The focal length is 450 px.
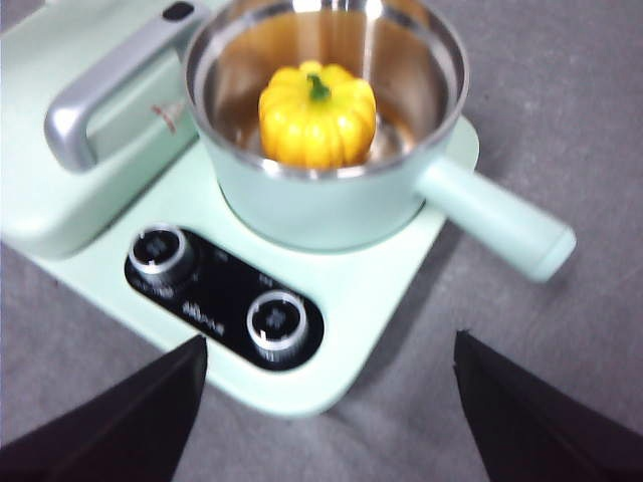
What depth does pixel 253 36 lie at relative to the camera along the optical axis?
0.285 metres

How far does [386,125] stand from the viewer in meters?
0.327

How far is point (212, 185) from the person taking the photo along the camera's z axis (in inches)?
12.47

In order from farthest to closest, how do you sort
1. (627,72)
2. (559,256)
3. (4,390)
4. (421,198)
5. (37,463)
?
(627,72) → (4,390) → (421,198) → (559,256) → (37,463)

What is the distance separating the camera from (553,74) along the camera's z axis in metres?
0.450

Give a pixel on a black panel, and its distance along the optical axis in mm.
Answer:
(216, 306), 273 mm

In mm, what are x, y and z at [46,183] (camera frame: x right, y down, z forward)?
(-171, -34, 275)

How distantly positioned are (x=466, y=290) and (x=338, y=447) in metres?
0.145

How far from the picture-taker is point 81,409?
0.084 metres

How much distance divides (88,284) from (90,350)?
2.56 inches

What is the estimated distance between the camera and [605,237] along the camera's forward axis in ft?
1.184

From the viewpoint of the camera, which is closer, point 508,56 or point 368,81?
point 368,81

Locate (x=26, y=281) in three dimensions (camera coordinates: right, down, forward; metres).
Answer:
(-0.227, 0.032, 0.341)

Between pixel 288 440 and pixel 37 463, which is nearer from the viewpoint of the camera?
pixel 37 463

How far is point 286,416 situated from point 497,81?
1.212 ft

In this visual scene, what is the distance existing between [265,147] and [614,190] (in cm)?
29.4

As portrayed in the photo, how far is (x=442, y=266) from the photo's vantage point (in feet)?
1.147

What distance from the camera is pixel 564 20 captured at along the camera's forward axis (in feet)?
1.607
